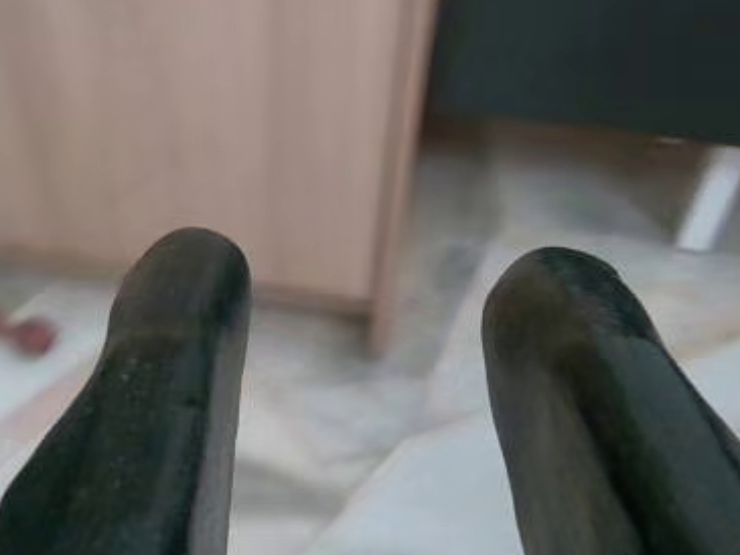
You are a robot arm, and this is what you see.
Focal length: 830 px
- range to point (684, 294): 39.4 in
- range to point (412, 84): 25.7 in
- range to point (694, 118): 32.9 in
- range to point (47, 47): 26.0 in
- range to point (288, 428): 32.1 in
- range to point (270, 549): 28.4 in
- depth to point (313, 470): 30.8 in
